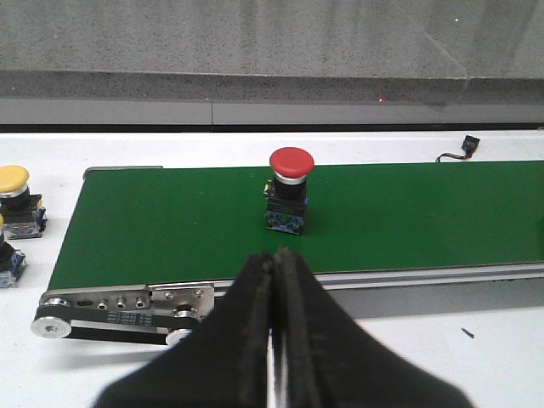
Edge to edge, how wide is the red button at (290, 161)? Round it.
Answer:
4 cm
